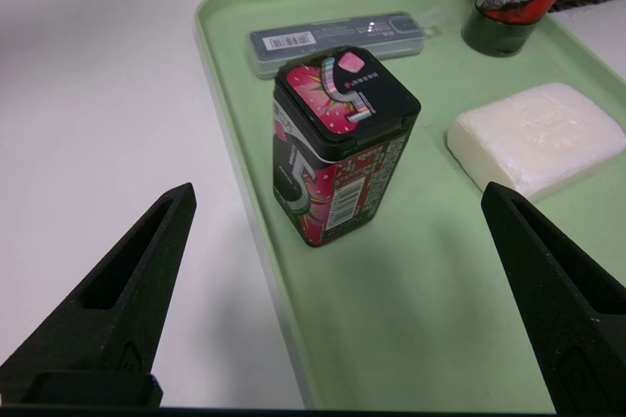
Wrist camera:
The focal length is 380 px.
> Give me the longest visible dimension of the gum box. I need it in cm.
About 8.4 centimetres
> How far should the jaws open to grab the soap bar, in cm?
About 6.2 centimetres
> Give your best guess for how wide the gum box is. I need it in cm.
About 5.3 centimetres
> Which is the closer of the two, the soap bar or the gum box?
The gum box
